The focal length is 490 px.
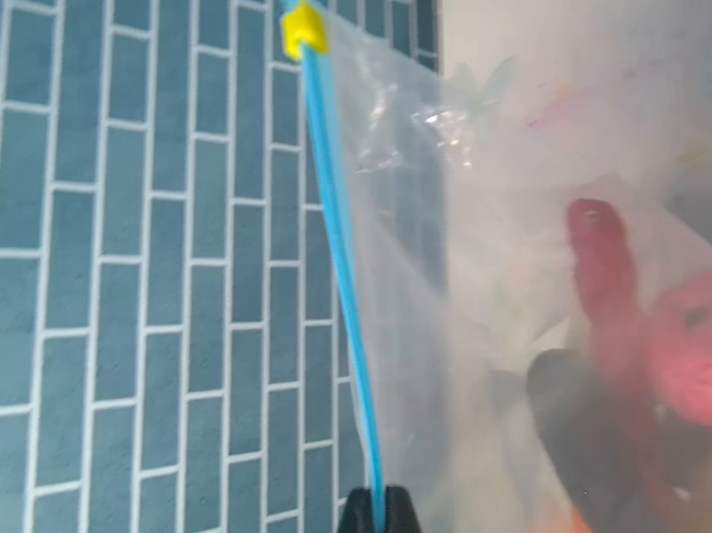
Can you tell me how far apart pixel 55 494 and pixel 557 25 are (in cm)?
60.7

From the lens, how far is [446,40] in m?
0.595

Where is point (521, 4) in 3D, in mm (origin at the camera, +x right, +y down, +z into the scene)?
(173, -255, 484)

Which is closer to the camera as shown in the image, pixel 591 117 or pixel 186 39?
pixel 591 117

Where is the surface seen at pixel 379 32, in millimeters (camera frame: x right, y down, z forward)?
(34, -290, 626)

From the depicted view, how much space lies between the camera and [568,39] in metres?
0.435

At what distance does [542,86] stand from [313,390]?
0.388 meters

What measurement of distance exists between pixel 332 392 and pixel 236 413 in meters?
0.110

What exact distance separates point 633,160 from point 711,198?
0.220ft

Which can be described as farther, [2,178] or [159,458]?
[159,458]

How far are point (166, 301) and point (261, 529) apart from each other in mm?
243

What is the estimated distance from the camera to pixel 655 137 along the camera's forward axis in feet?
1.193

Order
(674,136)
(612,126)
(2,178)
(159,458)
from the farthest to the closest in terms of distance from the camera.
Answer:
(159,458)
(2,178)
(612,126)
(674,136)

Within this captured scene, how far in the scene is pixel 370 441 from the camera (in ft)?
0.358

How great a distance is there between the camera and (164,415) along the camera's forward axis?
1.612ft

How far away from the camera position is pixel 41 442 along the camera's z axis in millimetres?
447

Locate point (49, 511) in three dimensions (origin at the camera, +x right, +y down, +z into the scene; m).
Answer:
(-0.266, 0.198, 0.449)

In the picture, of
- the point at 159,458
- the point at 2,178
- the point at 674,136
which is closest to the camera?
the point at 674,136

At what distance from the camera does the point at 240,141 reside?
535mm

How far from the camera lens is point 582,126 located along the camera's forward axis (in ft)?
1.385

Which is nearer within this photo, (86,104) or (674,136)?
(674,136)

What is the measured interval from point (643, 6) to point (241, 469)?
545mm

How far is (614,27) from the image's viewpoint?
1.290 ft
